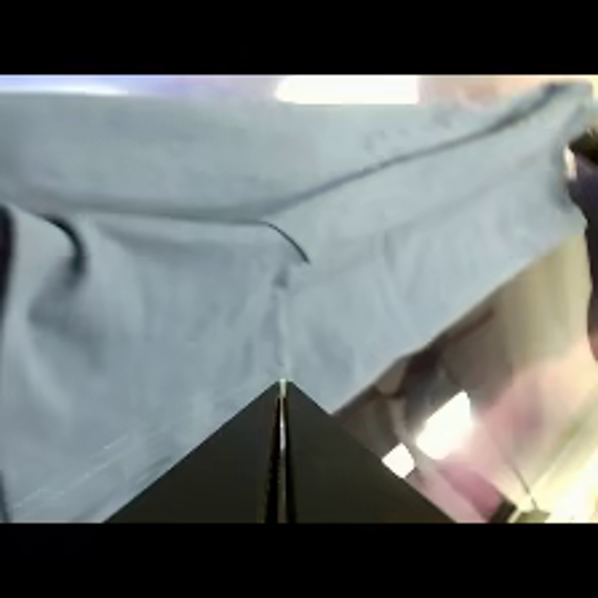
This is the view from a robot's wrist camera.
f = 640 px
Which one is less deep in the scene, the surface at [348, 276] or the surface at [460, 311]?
the surface at [348, 276]
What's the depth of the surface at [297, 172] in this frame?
about 37.3 cm
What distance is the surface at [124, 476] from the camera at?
about 30.1 cm
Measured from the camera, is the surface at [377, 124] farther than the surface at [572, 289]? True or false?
false
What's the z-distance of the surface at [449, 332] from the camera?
about 50.4 cm
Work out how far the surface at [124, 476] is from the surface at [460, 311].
about 31.4 cm
